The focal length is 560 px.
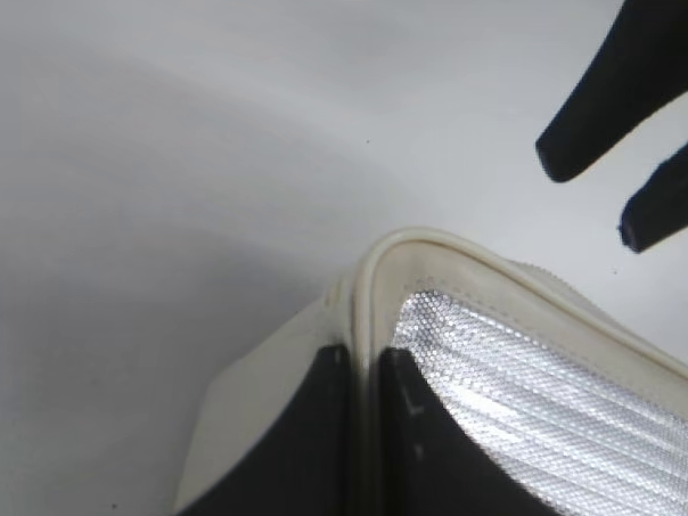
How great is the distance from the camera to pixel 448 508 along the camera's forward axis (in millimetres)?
66

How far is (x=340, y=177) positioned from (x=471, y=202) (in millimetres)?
77

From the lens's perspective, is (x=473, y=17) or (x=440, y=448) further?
(x=473, y=17)

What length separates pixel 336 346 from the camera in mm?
120

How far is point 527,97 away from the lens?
13.81 inches

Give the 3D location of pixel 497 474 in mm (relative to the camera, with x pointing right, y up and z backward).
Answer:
(20, -28, -75)

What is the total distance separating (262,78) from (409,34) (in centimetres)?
10.1

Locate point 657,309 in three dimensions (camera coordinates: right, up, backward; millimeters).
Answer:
(183, -30, -328)

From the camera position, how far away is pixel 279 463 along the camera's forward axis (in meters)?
0.077

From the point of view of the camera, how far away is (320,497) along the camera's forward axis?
70mm

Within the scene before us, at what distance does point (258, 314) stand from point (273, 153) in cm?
8.6

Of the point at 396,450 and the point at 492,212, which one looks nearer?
the point at 396,450

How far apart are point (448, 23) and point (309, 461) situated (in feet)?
1.100

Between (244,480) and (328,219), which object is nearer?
(244,480)

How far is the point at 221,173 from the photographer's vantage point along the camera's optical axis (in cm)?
27.9

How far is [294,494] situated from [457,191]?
0.264 meters

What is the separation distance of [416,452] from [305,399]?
23mm

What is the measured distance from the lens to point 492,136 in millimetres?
335

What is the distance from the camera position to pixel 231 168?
0.925 feet

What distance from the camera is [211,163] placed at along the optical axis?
279mm

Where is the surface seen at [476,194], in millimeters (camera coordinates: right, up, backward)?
(76, 37, -318)
